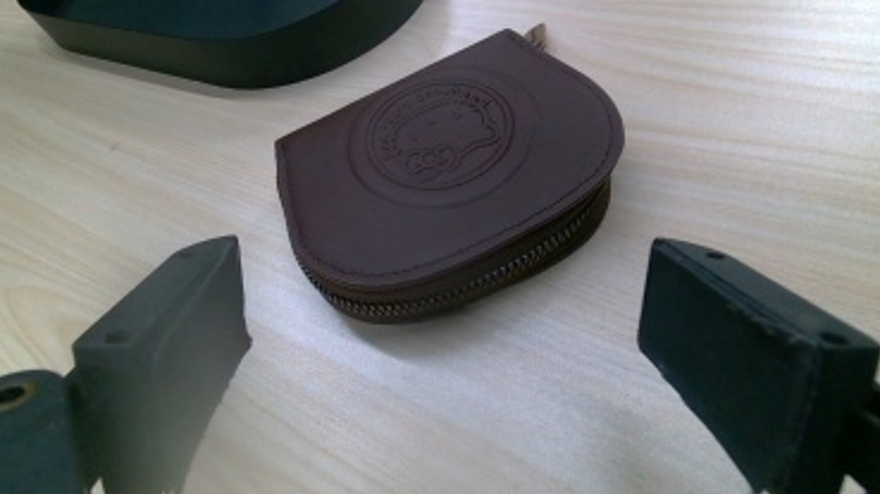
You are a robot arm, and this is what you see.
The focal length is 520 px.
the black tray depth estimate:
29.7 centimetres.
the brown leather pouch width, estimated:
10.5 centimetres.
distance from the black tray located at [230, 15] to the brown leather pouch located at [442, 182]:
21.0 centimetres.
